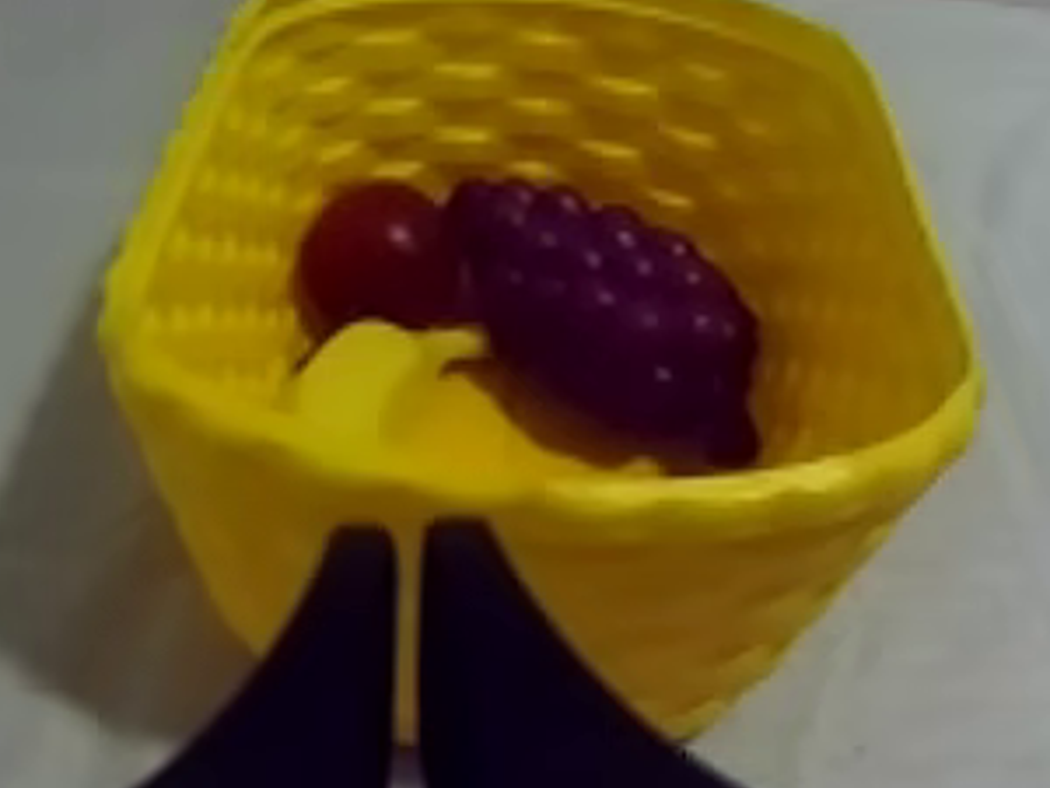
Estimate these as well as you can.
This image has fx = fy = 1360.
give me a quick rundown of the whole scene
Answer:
A yellow plastic basket with a woven pattern sits on a pale surface, with dark gripper fingers at its near side. Inside are a shiny red round item, a purple bumpy one that looks like a bunch of grapes, and some yellow items near the front. The image is a bit blurry.
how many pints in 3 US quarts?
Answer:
6 pints
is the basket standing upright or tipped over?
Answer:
Upright
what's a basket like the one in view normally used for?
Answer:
Holding or carrying things
I'm about to grab the small red fruit at pixel (379,243). How wide is it? Answer in metres.
Answer:
about 0.047 metres
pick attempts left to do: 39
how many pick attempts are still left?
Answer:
There are 39 pick attempts left.
